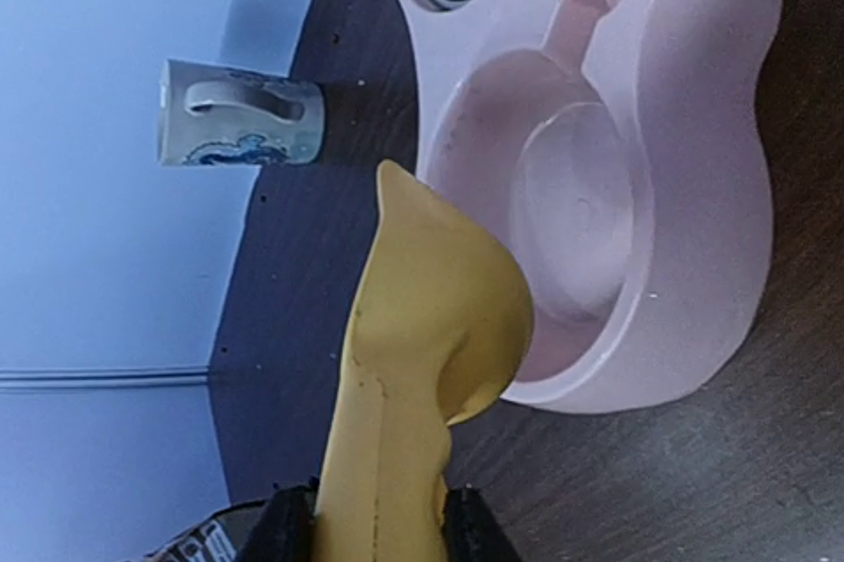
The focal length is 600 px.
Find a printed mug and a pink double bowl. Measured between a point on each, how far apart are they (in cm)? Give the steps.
Printed mug: at (226, 117), depth ≈ 47.5 cm
Pink double bowl: at (592, 2), depth ≈ 18.5 cm
Gap across the image ≈ 18.9 cm
Depth gap = 47.5 - 18.5 = 29.0 cm
Total distance = √(gap across the image² + depth gap²) = √(18.9² + 29.0²) = 34.6 cm
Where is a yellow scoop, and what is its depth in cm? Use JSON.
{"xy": [438, 331], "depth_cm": 13.1}
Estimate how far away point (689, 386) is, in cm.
18.2
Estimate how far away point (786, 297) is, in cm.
15.8
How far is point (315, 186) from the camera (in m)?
0.54
